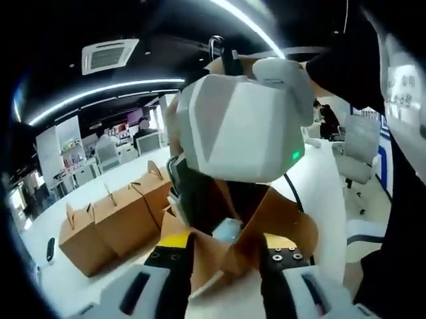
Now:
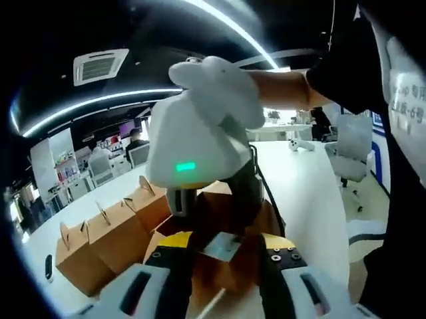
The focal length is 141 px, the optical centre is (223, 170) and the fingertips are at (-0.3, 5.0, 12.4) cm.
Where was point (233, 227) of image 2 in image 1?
[238, 214]
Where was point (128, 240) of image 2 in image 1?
[133, 222]
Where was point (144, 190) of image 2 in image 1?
[152, 175]
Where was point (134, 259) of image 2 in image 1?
[137, 241]
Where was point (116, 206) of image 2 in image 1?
[123, 189]
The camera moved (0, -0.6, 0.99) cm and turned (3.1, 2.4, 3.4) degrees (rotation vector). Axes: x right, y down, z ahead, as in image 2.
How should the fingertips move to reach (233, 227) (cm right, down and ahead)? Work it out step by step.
In image 1: (238, 214)
Lens distortion: small
Corrected for the turn = (238, 214) rotated by (-3.1, -2.4, -3.4) degrees = (235, 222)
Shift in y = 222 − 227 = -5 px, too small to triangulate
Estimated depth ≈ 15.4 cm
Right of the camera ≈ 1.2 cm
Down from the camera ≈ 6.6 cm
Offset = (right, down, depth) − fingertips = (1.2, 6.6, 15.4) − (-0.3, 5.0, 12.4) = (1.5, 1.6, 3.0) cm
Would the fingertips close on that exact spot? no
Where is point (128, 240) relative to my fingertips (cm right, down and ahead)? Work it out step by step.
In image 1: (133, 222)
Lens distortion: too large to triangulate
Estimated depth ≈ 15.9 cm
Right of the camera ≈ -14.7 cm
Down from the camera ≈ 10.6 cm
Offset = (right, down, depth) − fingertips = (-14.7, 10.6, 15.9) − (-0.3, 5.0, 12.4) = (-14.4, 5.6, 3.5) cm
Would the fingertips close on that exact spot? no
